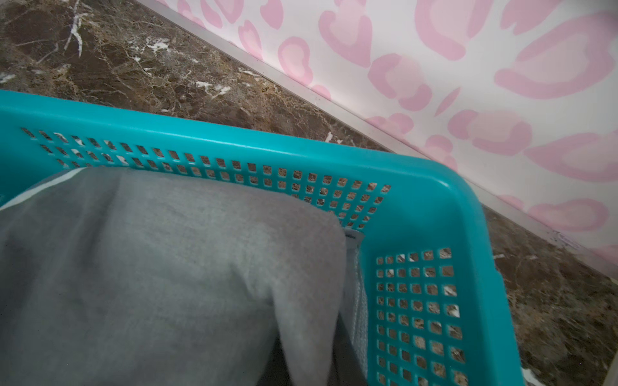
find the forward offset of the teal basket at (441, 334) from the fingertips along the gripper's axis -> 0.9 inches
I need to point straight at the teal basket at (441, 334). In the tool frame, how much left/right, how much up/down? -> Right by 3.3 inches, down by 1.8 inches
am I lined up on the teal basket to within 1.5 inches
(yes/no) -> No
